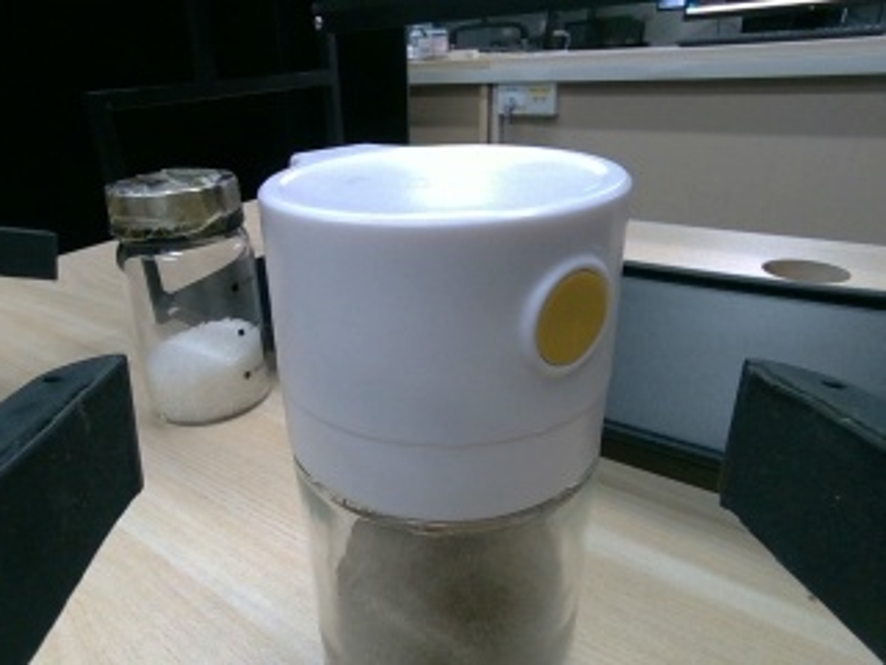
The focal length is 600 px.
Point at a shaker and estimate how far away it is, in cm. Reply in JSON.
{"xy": [447, 403], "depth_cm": 9.0}
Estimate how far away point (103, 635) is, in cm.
19.0
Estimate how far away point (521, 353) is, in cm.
8.8
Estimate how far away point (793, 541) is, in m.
0.079
